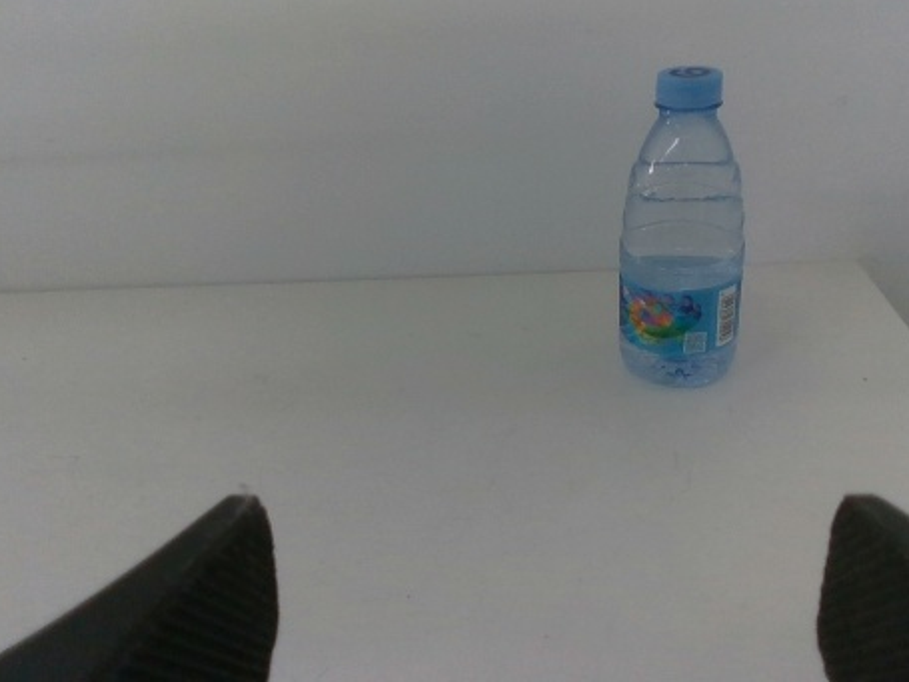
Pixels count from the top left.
### How far away is the bottle from the hand's fingertips?
A. 36cm
B. 21cm
C. 12cm
A

